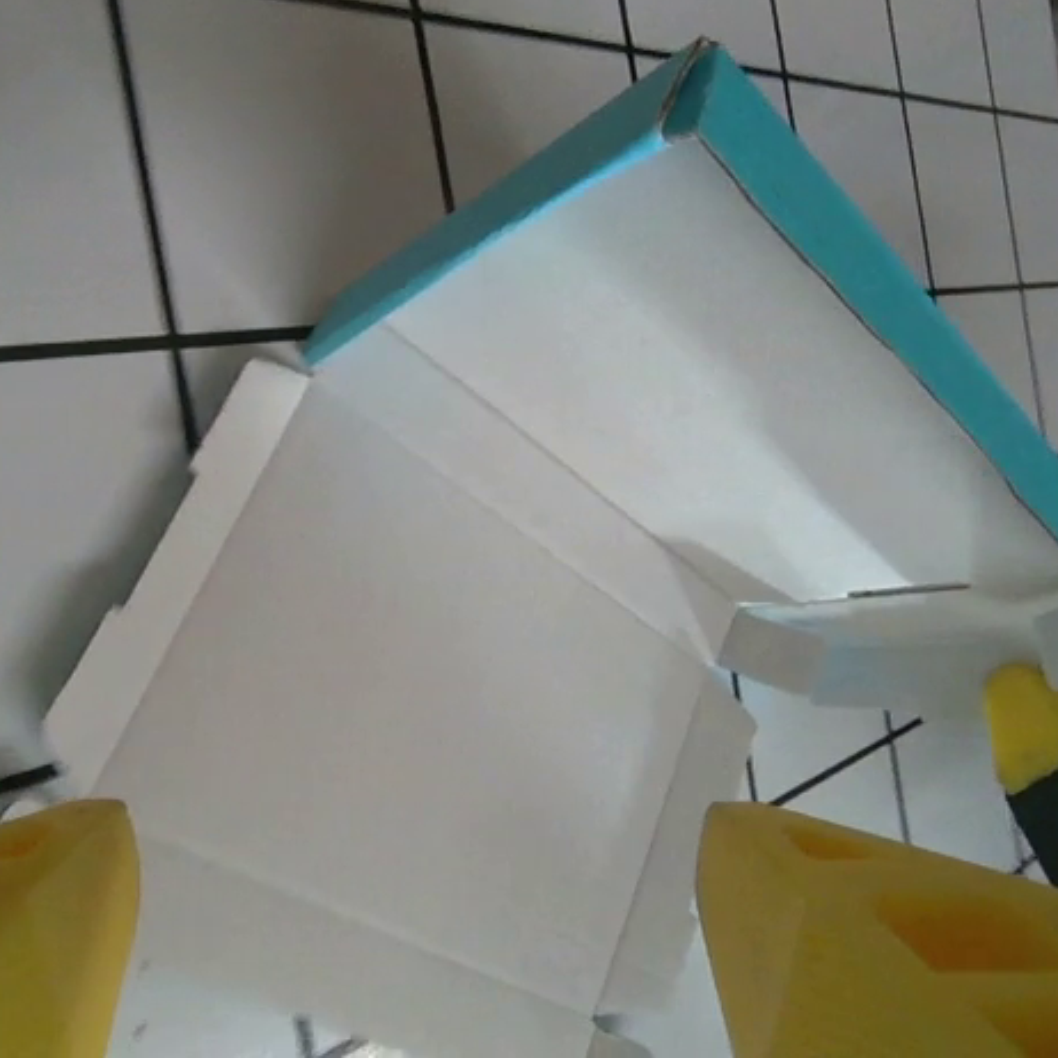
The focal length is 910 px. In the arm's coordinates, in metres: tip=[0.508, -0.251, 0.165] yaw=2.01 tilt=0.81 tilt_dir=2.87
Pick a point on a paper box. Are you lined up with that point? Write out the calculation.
Paper box: pixel (401, 704)
Going straight down, the gripper lands at: (55, 716)
Offset right in the picture ≈ 0.099 m
Offset up in the picture ≈ -0.001 m
Picture right, in the arm's axes = (cos(yaw), sin(yaw)) = (cos(2.01), sin(2.01)) = (-0.425, 0.905)
Picture up, in the arm's axes = (-sin(yaw), cos(yaw)) = (-0.905, -0.425)
Move = offset right · picture right + offset up · picture up = 0.099 · (-0.425, 0.905) + (-0.001) · (-0.905, -0.425) = (-0.041, 0.090) m
Goal = tip + move = (0.508, -0.251) + (-0.041, 0.090) = (0.467, -0.161) m
Distance to move = √((-0.041)² + 0.090²) = 0.099 m
Lined up (within 0.02 m)? 0.099 ≥ 0.02, so no
